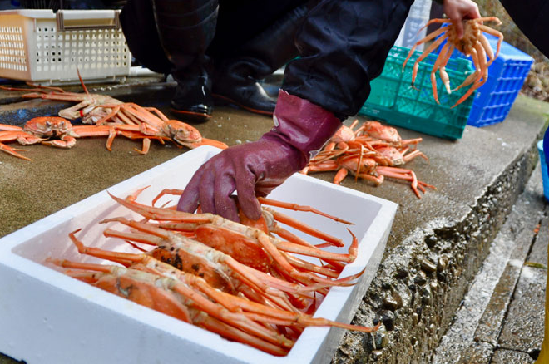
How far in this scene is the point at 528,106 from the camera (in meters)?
6.45

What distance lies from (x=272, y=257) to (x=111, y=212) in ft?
1.59

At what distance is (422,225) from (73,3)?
4.29 metres

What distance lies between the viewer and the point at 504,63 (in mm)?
4244

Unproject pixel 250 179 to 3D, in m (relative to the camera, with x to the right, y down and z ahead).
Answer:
(-0.06, -0.01, 1.23)

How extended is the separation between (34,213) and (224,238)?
887 mm

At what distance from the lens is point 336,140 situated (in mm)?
3076

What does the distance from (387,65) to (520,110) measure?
9.18 ft

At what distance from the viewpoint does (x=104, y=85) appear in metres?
3.78

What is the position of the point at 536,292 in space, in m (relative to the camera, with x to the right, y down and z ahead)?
(1.31, 0.56, 2.67)

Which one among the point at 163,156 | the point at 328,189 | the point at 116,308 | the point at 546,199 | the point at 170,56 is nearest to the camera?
the point at 116,308

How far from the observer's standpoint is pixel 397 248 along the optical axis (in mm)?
1974

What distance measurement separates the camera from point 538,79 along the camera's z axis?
28.0 feet

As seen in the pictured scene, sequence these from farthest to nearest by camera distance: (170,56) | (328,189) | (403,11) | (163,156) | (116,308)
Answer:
(170,56) > (163,156) > (328,189) > (403,11) > (116,308)

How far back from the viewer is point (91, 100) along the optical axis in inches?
118

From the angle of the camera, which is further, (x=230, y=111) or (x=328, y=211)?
(x=230, y=111)

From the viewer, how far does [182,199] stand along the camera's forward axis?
1309mm

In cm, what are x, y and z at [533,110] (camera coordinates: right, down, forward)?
(299, -82, 617)

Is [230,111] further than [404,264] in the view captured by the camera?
Yes

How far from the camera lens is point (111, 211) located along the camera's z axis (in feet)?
4.65

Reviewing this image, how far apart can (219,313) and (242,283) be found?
0.15 metres

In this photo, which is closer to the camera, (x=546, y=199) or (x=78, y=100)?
(x=78, y=100)

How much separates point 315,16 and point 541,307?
1.99 metres
